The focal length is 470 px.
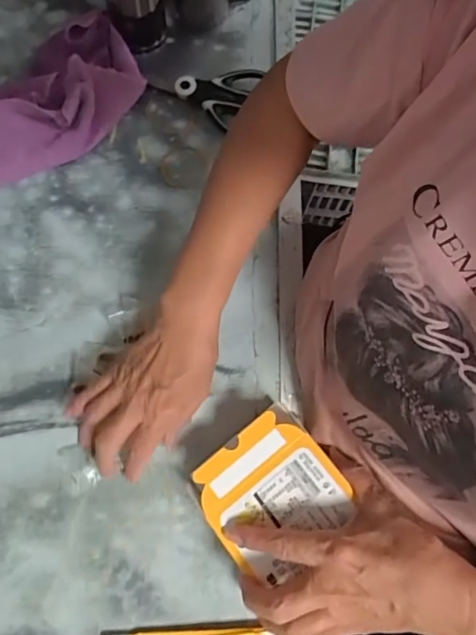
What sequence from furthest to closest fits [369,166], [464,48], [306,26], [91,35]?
[306,26]
[91,35]
[369,166]
[464,48]

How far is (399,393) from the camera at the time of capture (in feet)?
1.046

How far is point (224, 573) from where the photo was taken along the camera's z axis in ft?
1.358

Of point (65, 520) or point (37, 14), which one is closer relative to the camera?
point (65, 520)

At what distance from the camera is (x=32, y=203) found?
0.485 metres

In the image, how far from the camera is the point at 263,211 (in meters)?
0.390

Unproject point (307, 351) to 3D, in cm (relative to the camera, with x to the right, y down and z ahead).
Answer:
(6.3, 3.0, 43.5)

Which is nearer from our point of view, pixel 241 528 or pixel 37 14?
pixel 241 528

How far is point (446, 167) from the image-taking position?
25.9cm

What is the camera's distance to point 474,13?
9.01 inches

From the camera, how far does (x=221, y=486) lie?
391 mm

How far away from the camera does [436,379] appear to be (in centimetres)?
29.0

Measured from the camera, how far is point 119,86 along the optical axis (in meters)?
0.517

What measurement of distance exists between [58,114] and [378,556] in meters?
0.506

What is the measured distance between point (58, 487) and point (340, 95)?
1.281ft

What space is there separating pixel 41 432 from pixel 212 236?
0.237 m

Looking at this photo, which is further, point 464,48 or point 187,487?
point 187,487

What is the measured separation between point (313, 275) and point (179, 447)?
205 mm

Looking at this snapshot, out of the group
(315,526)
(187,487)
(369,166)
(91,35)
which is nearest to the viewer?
(369,166)

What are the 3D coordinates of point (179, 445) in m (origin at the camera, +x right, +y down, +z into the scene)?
(-0.054, 0.116, 0.436)

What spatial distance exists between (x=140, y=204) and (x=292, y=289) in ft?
0.605

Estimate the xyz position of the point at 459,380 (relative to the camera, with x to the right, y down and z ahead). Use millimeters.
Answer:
(127, 36, 280)

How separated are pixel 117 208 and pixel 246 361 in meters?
0.212
